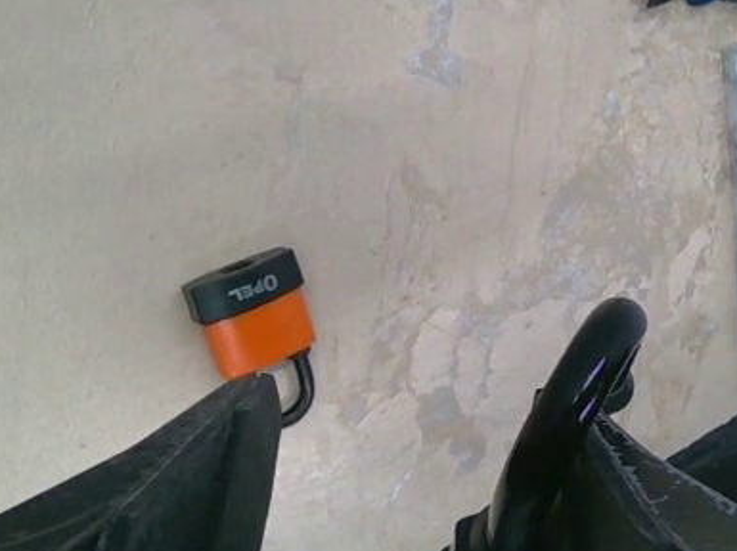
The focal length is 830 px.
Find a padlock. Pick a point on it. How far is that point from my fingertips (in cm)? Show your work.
Where the fingertips would meet: pixel (402, 400), depth ~ 14.8 cm
Padlock: pixel (245, 297), depth ~ 32.5 cm
Forward = object depth - fingertip depth = 32.5 - 14.8 = 17.7 cm
Right of the fingertips ~ -7.2 cm
Down from the fingertips ~ -1.2 cm
Distance = sqrt(forward**2 + right**2 + down**2) = sqrt(17.7**2 + (-7.2)**2 + (-1.2)**2) = 19.1 cm
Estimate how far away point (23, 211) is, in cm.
30.5
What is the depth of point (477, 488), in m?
0.411
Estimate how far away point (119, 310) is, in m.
0.322
